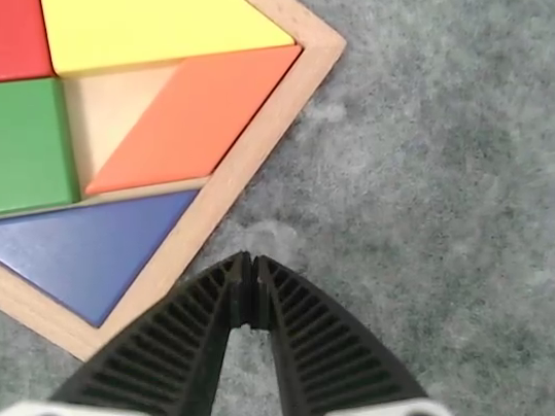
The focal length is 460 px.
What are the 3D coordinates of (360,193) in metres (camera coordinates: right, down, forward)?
(0.028, -0.005, 0.156)

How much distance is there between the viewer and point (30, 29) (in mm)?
131

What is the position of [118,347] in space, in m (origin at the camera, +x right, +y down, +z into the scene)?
(-0.031, 0.027, 0.092)

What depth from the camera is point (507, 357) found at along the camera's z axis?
0.540ft

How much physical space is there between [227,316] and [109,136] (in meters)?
0.07

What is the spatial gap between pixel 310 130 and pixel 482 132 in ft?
0.20

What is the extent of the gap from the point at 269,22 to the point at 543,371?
0.501ft

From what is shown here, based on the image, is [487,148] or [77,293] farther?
[487,148]

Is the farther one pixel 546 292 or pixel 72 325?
pixel 546 292

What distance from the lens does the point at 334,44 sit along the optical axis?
0.14 metres

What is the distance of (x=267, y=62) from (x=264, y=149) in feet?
0.09

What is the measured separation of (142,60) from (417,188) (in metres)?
0.10

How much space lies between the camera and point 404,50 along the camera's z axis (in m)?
0.15

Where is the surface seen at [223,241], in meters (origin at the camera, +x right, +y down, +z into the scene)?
(-0.017, 0.011, 0.149)

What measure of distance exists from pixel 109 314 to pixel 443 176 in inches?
4.57

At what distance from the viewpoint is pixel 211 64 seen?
0.457 feet

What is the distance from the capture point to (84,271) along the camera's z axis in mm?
136

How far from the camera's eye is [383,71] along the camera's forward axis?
0.507 feet

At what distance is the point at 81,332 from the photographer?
0.448 ft

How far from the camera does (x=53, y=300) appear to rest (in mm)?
136

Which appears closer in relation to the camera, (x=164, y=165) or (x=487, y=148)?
(x=164, y=165)
